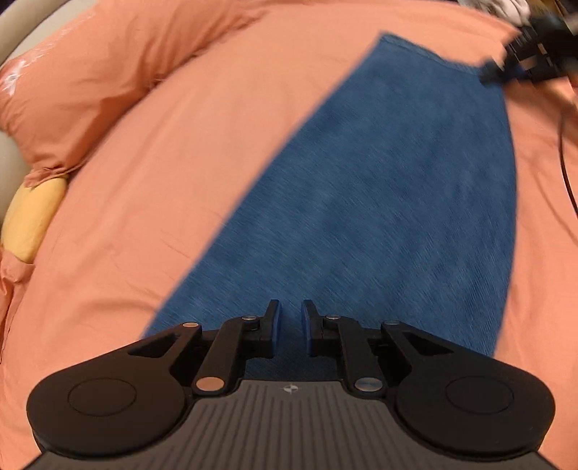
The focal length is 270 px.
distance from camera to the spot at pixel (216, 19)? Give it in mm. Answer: around 459 mm
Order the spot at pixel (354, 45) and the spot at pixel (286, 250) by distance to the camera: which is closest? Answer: the spot at pixel (286, 250)
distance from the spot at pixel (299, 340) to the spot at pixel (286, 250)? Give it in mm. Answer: around 60 mm
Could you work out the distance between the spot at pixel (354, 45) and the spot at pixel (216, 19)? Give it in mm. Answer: around 407 mm
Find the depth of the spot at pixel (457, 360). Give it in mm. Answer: around 62 mm
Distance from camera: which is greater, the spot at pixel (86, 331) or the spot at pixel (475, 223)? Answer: the spot at pixel (86, 331)
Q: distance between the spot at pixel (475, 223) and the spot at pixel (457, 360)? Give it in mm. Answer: around 114 mm
